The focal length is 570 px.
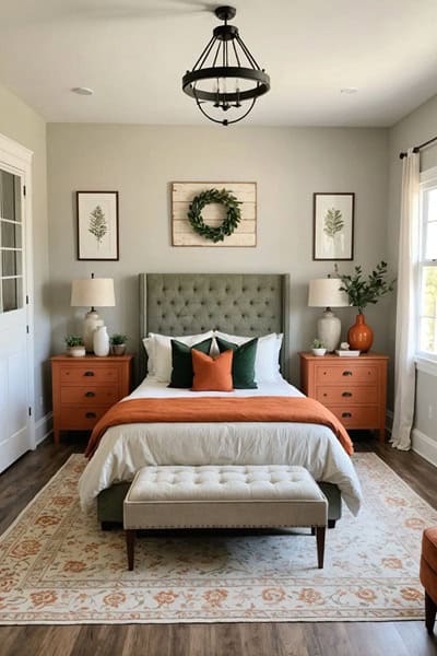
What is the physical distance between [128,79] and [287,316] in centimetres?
263

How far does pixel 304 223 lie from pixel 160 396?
2.54 m

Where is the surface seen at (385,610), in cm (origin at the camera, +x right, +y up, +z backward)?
(78, -131, -267)

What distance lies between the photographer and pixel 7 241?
15.3 ft

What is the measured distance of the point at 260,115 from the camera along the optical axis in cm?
536

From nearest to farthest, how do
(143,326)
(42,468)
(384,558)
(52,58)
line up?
(384,558)
(52,58)
(42,468)
(143,326)

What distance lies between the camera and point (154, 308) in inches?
225

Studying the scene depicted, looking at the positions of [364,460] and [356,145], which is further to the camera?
[356,145]

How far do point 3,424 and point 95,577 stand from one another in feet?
6.62

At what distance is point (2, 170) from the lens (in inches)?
178

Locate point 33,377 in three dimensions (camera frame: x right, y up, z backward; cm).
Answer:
(-170, -46, -526)

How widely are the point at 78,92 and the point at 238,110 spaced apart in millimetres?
1413

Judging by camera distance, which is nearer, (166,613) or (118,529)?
(166,613)

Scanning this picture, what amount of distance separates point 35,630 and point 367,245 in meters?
4.65

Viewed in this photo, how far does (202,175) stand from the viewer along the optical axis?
18.9ft

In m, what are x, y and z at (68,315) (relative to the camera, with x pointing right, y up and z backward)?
(-1.54, 0.13, -5.86)

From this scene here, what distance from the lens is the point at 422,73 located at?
4215 millimetres

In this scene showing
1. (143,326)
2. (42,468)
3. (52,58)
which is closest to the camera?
(52,58)

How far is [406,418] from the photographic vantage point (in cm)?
523

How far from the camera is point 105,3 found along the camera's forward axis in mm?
3172

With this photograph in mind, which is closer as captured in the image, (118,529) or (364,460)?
(118,529)

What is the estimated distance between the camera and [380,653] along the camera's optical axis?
2.37m

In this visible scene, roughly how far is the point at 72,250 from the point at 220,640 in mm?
4256
